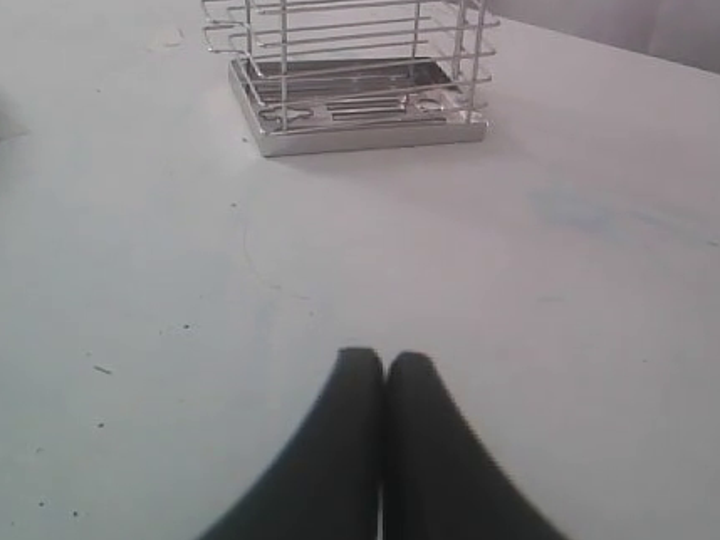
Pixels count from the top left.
viewer distance to the surface at (509, 37) (inches) ... 25.2
the surface at (269, 156) distance from viewpoint (inches) ... 18.5
the surface at (709, 378) z distance from camera (inches) ... 13.9
the surface at (71, 505) / the surface at (509, 37) distance (inches) ... 19.2
depth of the surface at (78, 347) (inches) ... 13.6
